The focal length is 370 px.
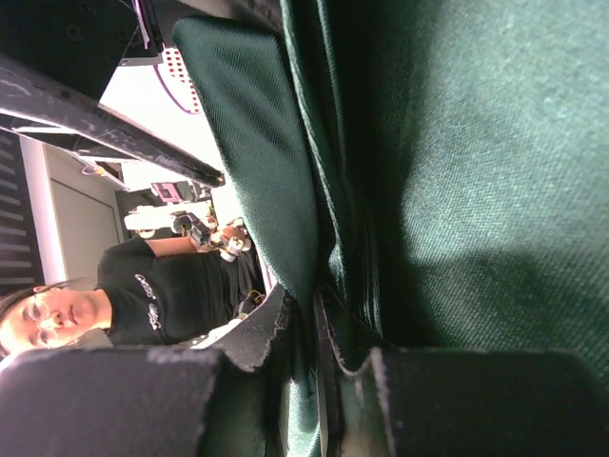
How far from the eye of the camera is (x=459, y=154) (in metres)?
0.072

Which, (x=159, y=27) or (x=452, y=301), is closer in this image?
(x=452, y=301)

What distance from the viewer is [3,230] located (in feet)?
7.693

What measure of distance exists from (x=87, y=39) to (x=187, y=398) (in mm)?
152

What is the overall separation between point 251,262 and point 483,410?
1047 millimetres

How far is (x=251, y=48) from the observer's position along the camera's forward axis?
4.14 inches

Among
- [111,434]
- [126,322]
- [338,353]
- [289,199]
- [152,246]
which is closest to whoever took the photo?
[111,434]

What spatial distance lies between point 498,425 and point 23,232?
10.390 ft

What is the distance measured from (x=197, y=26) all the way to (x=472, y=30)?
0.074 metres

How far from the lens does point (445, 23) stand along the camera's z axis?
0.228 feet

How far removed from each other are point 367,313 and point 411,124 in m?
0.054

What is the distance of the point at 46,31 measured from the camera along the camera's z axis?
0.422 feet

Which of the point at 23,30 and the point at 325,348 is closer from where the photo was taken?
the point at 325,348

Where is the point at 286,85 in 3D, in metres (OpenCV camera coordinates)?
(-0.006, -0.043, 0.109)

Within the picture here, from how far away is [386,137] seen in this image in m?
0.096

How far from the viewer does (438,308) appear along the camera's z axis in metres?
0.083

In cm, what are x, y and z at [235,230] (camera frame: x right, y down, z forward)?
(-20.1, -0.5, 103.2)

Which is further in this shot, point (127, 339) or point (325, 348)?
point (127, 339)

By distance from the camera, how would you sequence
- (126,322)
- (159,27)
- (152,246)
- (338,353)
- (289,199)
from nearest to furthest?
(338,353), (289,199), (159,27), (126,322), (152,246)

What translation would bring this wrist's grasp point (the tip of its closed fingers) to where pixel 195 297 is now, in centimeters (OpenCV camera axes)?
(-31.4, 16.2, 89.4)

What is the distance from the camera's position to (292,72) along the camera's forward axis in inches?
4.20

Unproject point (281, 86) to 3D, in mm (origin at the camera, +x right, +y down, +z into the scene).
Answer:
(-8, -43, 109)

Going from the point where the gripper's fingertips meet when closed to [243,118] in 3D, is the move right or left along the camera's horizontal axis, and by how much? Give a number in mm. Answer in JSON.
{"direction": "left", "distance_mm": 17}

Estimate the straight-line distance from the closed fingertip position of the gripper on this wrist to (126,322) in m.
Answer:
0.903

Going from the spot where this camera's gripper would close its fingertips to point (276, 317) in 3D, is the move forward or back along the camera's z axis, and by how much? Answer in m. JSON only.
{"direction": "back", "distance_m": 0.052}

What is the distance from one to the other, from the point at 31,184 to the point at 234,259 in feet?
8.090

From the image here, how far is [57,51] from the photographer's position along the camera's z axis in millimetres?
133
